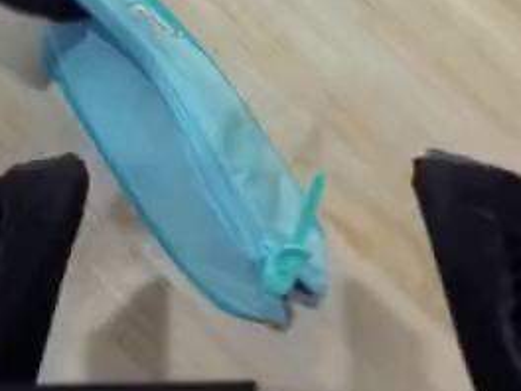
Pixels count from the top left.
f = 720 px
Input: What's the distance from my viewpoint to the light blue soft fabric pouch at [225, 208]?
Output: 35.2 centimetres.
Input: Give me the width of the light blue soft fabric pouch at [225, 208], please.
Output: 8.5 centimetres.
